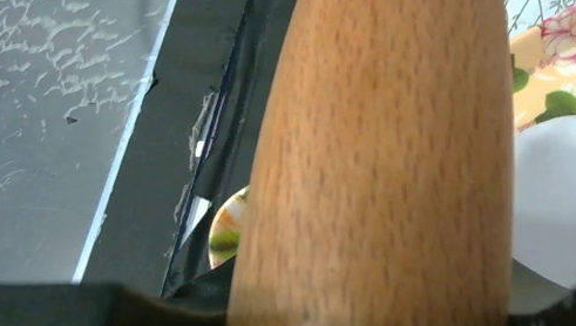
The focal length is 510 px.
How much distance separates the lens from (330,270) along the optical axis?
54mm

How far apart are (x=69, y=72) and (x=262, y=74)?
161 mm

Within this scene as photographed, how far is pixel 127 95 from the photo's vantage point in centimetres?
34.1

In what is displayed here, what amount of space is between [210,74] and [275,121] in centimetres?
25.1

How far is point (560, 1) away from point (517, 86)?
4.7cm

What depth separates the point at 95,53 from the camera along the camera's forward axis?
1.223 feet

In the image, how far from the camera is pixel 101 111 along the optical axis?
0.348 metres

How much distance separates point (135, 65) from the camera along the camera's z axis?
1.139 ft

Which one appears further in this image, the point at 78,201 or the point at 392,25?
the point at 78,201

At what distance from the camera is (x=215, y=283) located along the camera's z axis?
0.082 metres

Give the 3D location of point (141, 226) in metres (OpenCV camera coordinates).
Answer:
(-0.079, 0.035, 0.299)

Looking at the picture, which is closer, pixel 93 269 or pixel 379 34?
pixel 379 34

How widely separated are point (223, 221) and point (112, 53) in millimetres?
174

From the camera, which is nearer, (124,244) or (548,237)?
(548,237)

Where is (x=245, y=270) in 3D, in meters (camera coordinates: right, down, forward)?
(-0.005, 0.012, 0.061)

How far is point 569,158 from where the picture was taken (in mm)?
165

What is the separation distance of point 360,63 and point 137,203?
26.5 cm

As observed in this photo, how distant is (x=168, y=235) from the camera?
0.287 meters

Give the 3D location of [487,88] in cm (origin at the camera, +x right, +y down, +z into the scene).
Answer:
(2.5, -0.9, 6.0)

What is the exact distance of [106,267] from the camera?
30.2 centimetres

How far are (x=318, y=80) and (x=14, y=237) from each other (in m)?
0.339

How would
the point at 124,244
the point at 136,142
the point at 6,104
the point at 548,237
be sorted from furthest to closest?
the point at 6,104 → the point at 136,142 → the point at 124,244 → the point at 548,237

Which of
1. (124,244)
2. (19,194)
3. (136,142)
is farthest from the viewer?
(19,194)
